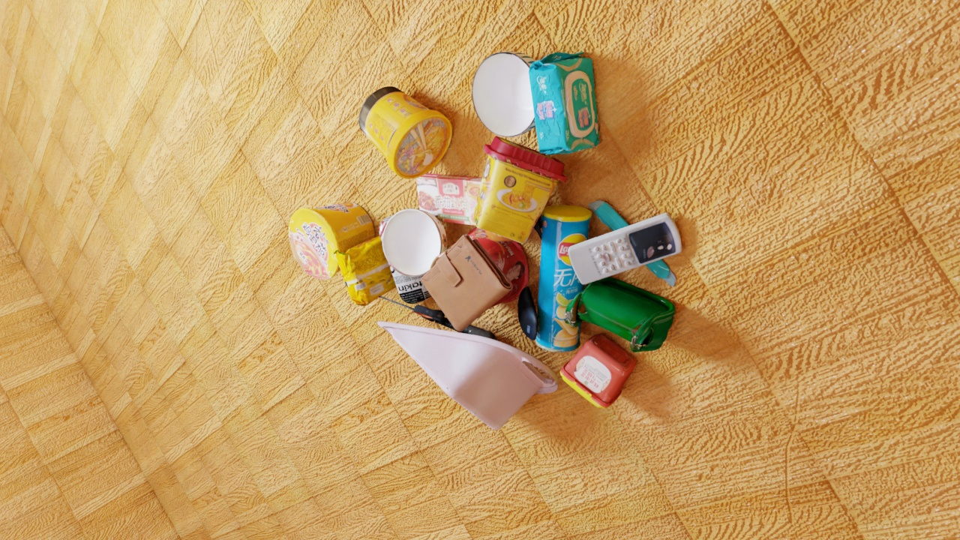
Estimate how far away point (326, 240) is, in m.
1.238
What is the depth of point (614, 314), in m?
0.928
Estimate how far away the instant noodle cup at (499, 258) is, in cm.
110.6
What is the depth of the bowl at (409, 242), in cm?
115.9
